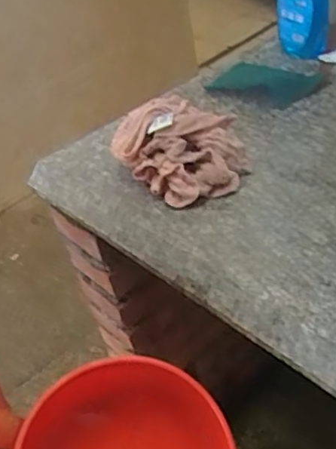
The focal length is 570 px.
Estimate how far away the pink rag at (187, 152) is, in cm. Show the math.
Edge pixels: (111, 151), (246, 151)
True size ≈ 14.5 cm
Apparent size = 246 - 111 = 135 px
Depth = focal length · true size / apparent size = 570 · 14.5 / 135 = 61.2 cm
